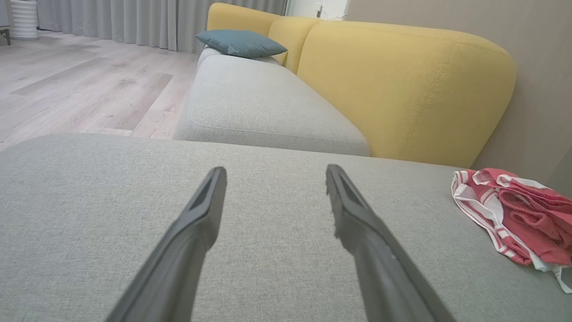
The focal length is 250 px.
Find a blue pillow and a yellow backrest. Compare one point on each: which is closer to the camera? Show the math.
Blue pillow: at (243, 43), depth ≈ 164.7 cm
Yellow backrest: at (416, 81), depth ≈ 67.4 cm
Comparison: 67.4 < 164.7
Closer to the camera: yellow backrest
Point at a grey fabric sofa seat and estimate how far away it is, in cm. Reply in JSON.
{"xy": [61, 212], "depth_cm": 25.9}
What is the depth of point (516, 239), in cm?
33.2
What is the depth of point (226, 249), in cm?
25.6
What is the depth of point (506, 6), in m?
0.746
